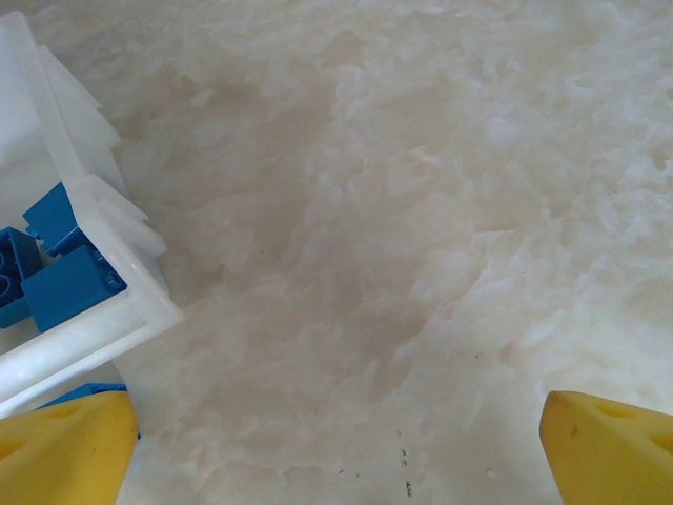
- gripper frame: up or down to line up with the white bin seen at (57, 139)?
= up
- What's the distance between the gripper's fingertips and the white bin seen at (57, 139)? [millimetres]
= 186
